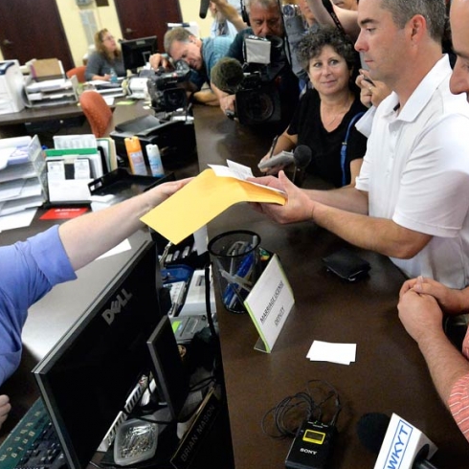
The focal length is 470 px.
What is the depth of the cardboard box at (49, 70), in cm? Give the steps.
Opposite edges: (30, 71), (63, 67)
Actual size ≈ 34.7 cm
Size in pixels = √((63 - 30)² + (71 - 67)²) = 33 px
Depth = focal length × actual size / size in pixels = 470 × 34.7 / 33 = 494.2 cm
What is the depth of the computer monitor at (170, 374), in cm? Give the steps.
Opposite edges: (156, 326), (181, 411)
Actual size ≈ 19.7 cm
Size in pixels = √((181 - 156)² + (411 - 326)²) = 89 px
Depth = focal length × actual size / size in pixels = 470 × 19.7 / 89 = 104.0 cm
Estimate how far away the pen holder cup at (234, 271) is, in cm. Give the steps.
Opposite edges: (236, 230), (230, 311)
Actual size ≈ 22.4 cm
Size in pixels = √((236 - 230)² + (311 - 230)²) = 81 px
Depth = focal length × actual size / size in pixels = 470 × 22.4 / 81 = 130.0 cm
